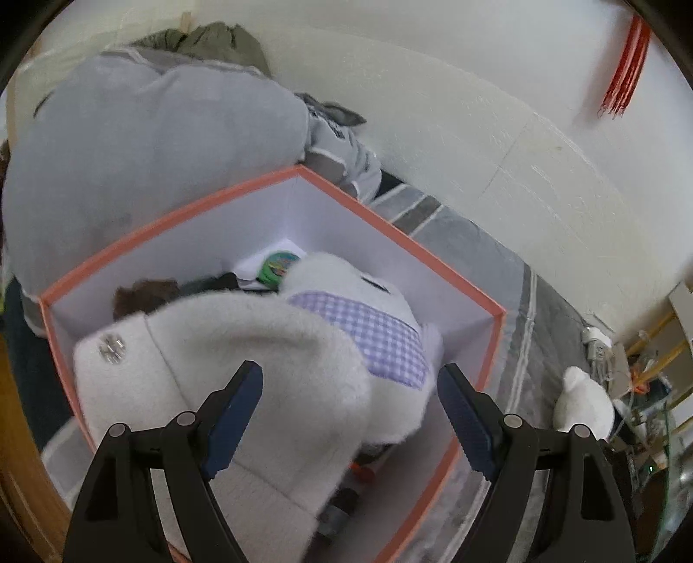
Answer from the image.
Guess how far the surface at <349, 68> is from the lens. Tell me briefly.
Roughly 53.4 cm.
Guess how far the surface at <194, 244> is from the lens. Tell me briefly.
Roughly 25.2 cm.
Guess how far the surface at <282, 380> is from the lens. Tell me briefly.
Roughly 13.2 cm.
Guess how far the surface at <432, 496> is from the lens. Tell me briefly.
Roughly 12.5 cm.
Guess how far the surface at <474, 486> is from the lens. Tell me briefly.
Roughly 23.1 cm.
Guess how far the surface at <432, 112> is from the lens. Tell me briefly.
Roughly 52.0 cm.
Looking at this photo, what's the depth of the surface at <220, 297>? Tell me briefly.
14.5 cm.
